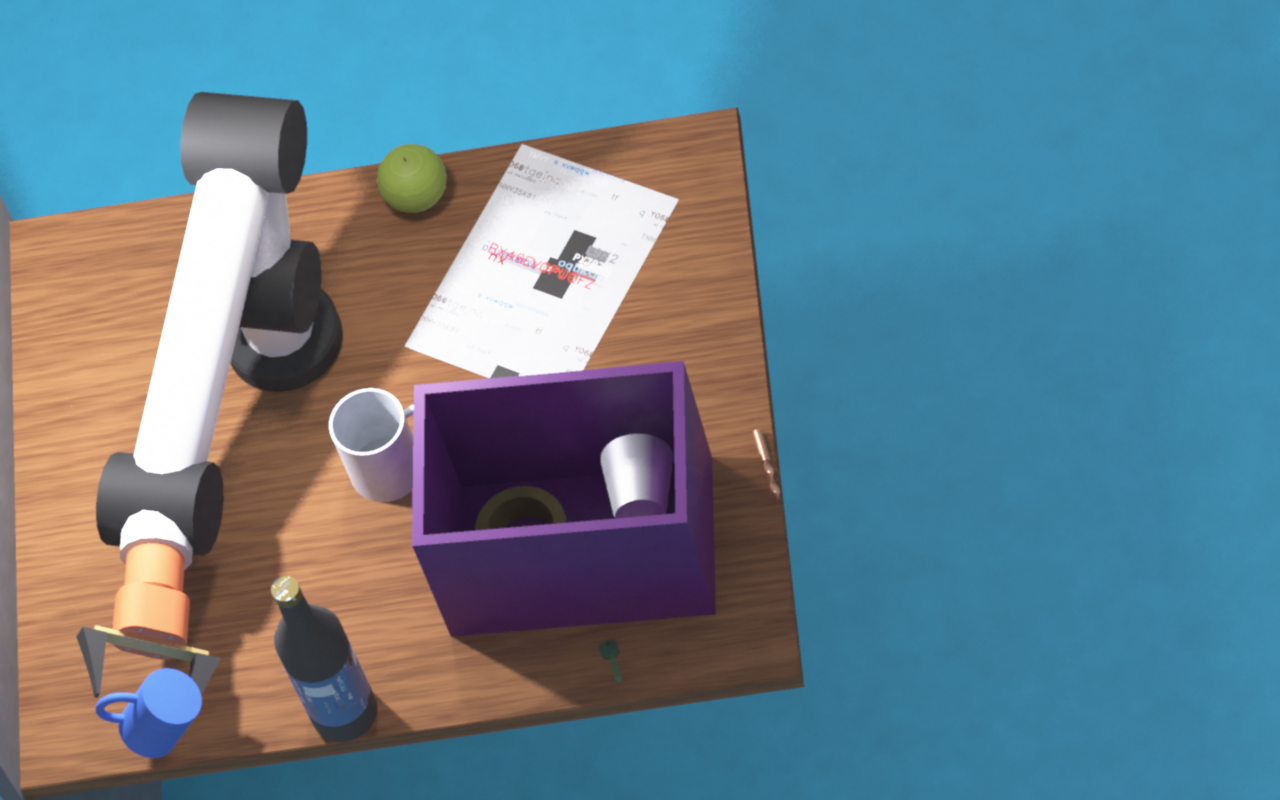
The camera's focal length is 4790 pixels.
1. Need to know if the surface at column 719, row 70 is further from the camera than the surface at column 461, row 464.
yes
2. How far does the mug seen at column 155, row 712 lie from the point of view of this shot? (in m)
5.18 m
3. Depth check: is the surface at column 363, row 152 in front of the surface at column 409, row 325 from the camera's point of view?
no
4. How much distance separates the camera from the bottle seen at column 322, row 665? (in m)
5.16 m
5. What's the depth to the key seen at column 611, row 655? (in m)
5.31 m
6. Give me the direct distance from the key seen at column 611, row 655 to the surface at column 511, row 567. (in m)
0.18 m
7. Where along the depth axis is the surface at column 142, row 643, counting from the camera? (in m)
5.26 m
8. Distance of the surface at column 296, row 183 from the lens? (in m)
5.38 m
